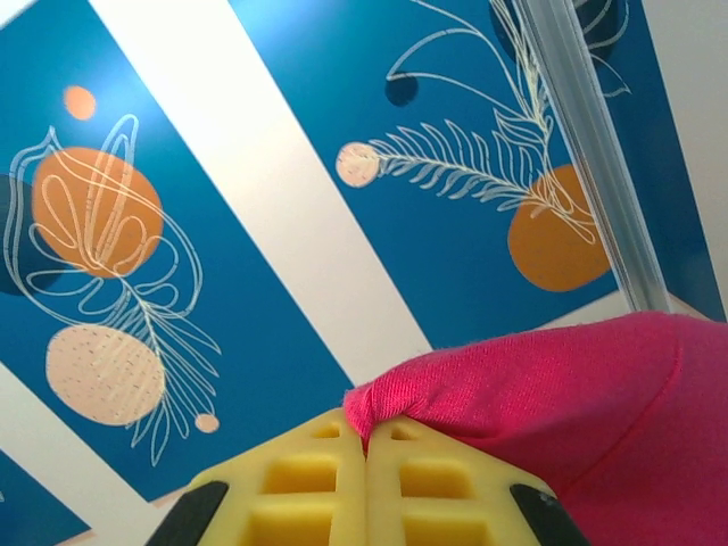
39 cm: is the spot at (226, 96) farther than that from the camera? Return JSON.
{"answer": true}
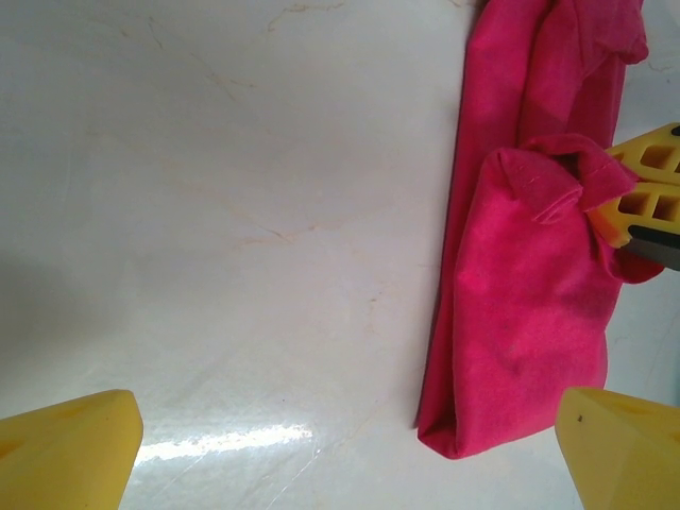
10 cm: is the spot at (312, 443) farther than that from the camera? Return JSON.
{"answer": true}
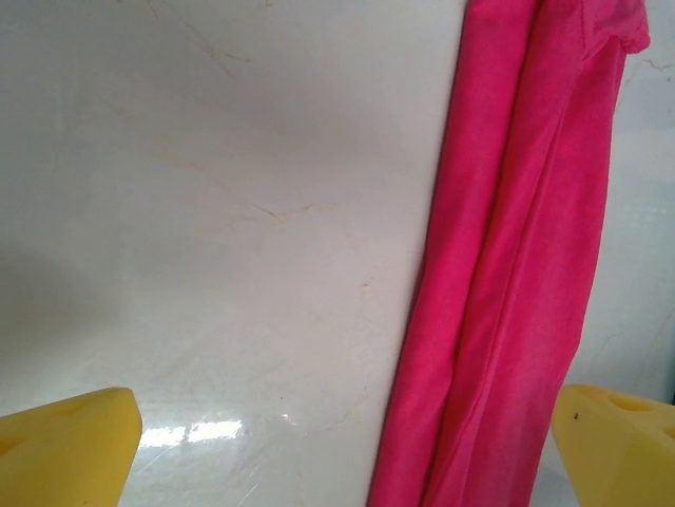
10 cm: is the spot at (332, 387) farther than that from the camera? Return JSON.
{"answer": true}
